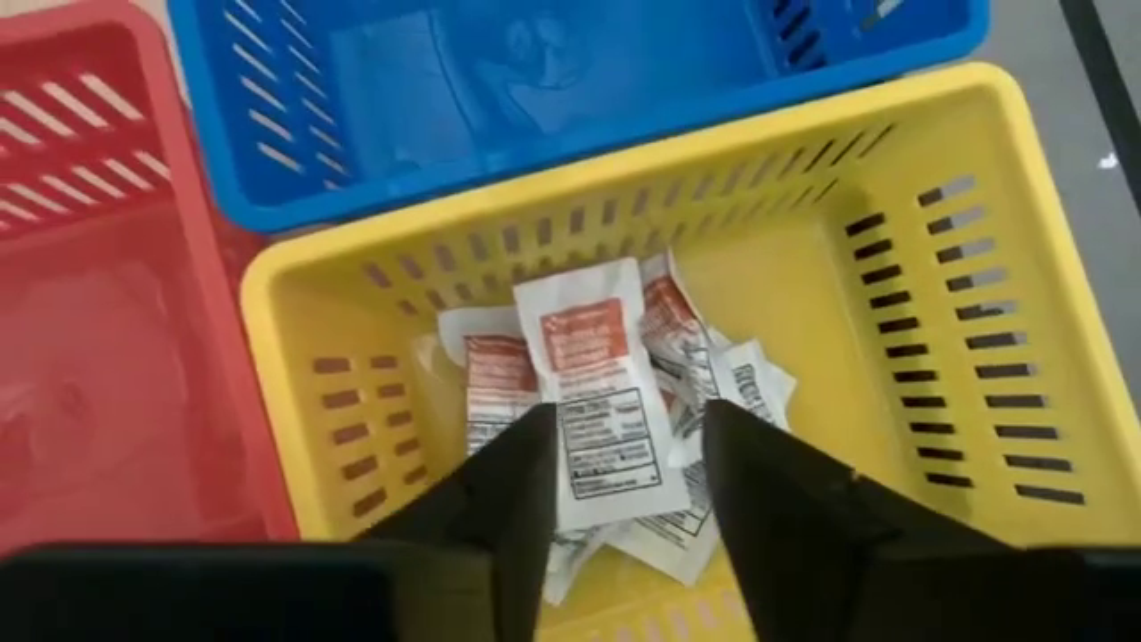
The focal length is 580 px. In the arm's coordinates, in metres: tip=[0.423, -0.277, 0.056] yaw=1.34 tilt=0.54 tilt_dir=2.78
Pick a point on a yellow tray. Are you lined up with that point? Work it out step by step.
Yellow tray: at (853, 211)
Going straight down, the gripper lands at: (606, 421)
Error right in the image ≈ 0.068 m
Error up in the image ≈ 0.055 m
Image right, in the arm's axes = (cos(yaw), sin(yaw)) = (cos(1.34), sin(1.34)) = (0.229, 0.973)
Image up, in the arm's axes = (-sin(yaw), cos(yaw)) = (-0.973, 0.229)
Move = error right * image right + error up * image up = 0.068 * (0.229, 0.973) + 0.055 * (-0.973, 0.229) = (-0.038, 0.079) m
Target = tip + move = (0.423, -0.277) + (-0.038, 0.079) = (0.385, -0.198) m
Distance to move = sqrt((-0.038)^2 + 0.079^2) = 0.088 m
Lined up (within 0.02 m)? 0.088 >= 0.02, so no
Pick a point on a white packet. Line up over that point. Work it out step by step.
White packet: at (580, 305)
Going straight down, the gripper lands at: (606, 421)
Error right in the image ≈ -0.006 m
Error up in the image ≈ 0.027 m
Image right, in the arm's axes = (cos(yaw), sin(yaw)) = (cos(1.34), sin(1.34)) = (0.229, 0.973)
Image up, in the arm's axes = (-sin(yaw), cos(yaw)) = (-0.973, 0.229)
Move = error right * image right + error up * image up = -0.006 * (0.229, 0.973) + 0.027 * (-0.973, 0.229) = (-0.028, 0.000) m
Target = tip + move = (0.423, -0.277) + (-0.028, 0.000) = (0.395, -0.277) m
Distance to move = sqrt((-0.028)^2 + 0.000^2) = 0.028 m
Already lined up (within 0.02 m)? 0.028 >= 0.02, so no
